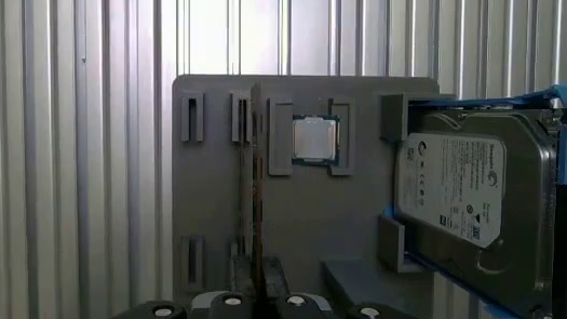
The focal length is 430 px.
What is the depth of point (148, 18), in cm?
32.4
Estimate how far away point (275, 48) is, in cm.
32.9
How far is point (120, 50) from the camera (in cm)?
32.4
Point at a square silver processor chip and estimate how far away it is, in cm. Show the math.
Location: (315, 132)
Edges: (315, 116), (315, 162)
Size in the image = 162 − 116 = 46 px
Physical size ≈ 3.5 cm
Distance from the camera = focal length × physical size / size in the image = 430 × 3.5 / 46 = 32.7 cm
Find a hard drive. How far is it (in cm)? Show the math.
Location: (476, 169)
Edges: (481, 107), (481, 295)
Size in the image = 295 − 107 = 188 px
Physical size ≈ 10.1 cm
Distance from the camera = focal length × physical size / size in the image = 430 × 10.1 / 188 = 23.1 cm
